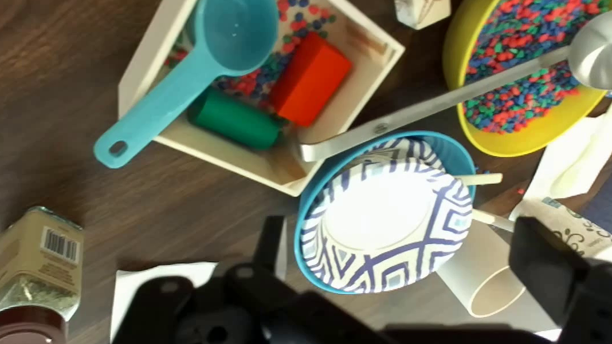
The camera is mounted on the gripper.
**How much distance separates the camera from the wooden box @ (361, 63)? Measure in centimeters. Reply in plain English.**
The range from the camera to the wooden box @ (361, 63) is 30.6 centimeters.

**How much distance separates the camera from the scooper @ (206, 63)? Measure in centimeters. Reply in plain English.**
The range from the camera to the scooper @ (206, 63) is 25.0 centimeters.

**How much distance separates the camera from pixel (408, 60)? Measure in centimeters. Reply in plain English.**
The range from the camera to pixel (408, 60) is 35.8 centimeters.

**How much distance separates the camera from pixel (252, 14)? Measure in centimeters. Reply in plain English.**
The range from the camera to pixel (252, 14) is 27.7 centimeters.

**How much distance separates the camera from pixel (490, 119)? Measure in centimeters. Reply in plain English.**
The range from the camera to pixel (490, 119) is 36.9 centimeters.

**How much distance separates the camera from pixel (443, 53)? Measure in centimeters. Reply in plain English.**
The range from the camera to pixel (443, 53) is 35.2 centimeters.

